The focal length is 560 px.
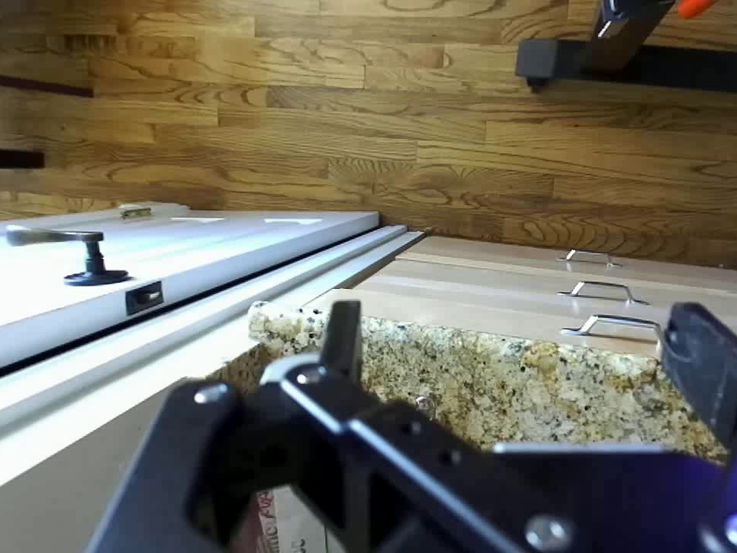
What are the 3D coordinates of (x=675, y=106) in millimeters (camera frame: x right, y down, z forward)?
(698, -388, 1235)

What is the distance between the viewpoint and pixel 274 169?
1.528m

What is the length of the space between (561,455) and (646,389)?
44.1 centimetres

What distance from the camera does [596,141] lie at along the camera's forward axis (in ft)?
4.251

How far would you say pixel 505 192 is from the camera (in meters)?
1.377

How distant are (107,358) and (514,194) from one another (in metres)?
1.089

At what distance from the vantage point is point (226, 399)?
108 millimetres

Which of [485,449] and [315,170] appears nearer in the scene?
[485,449]

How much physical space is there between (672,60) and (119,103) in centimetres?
141.3

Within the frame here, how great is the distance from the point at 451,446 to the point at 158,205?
157.6cm

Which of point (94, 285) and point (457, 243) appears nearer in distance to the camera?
point (94, 285)

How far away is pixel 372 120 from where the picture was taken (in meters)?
1.434

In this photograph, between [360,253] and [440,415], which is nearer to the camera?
[440,415]

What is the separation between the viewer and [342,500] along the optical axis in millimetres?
102

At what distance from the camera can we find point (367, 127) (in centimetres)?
144.1

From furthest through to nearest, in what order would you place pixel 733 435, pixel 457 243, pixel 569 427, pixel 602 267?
1. pixel 457 243
2. pixel 602 267
3. pixel 569 427
4. pixel 733 435

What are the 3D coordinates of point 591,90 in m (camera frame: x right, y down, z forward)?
(0.520, -0.435, 1.279)

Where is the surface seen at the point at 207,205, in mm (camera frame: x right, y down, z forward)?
(-442, -197, 1598)

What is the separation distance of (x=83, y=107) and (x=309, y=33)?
703 mm

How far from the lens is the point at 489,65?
4.370ft

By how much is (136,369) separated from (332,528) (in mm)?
427

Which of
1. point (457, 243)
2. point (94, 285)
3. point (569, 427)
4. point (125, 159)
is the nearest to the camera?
point (569, 427)

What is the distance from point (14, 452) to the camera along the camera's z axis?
1.171 feet
